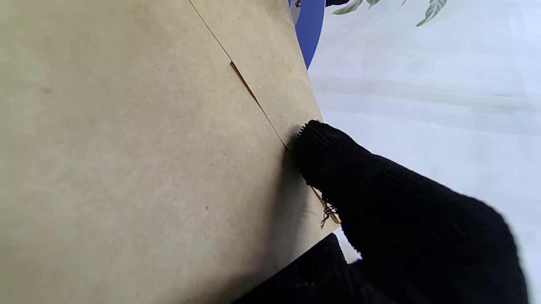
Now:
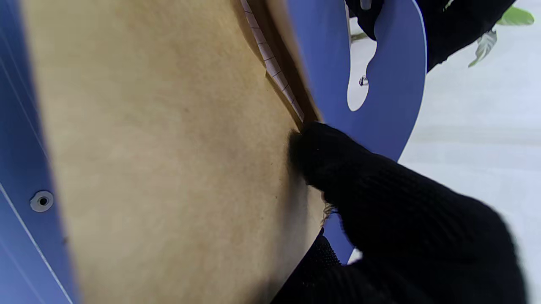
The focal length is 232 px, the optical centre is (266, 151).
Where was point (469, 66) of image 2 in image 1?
[417, 25]
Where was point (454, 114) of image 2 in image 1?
[396, 71]
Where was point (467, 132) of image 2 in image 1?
[402, 89]
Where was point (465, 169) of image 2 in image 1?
[393, 121]
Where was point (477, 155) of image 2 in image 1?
[406, 109]
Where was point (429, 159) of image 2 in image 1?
[367, 110]
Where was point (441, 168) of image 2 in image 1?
[375, 119]
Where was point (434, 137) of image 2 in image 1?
[375, 91]
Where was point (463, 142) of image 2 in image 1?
[397, 97]
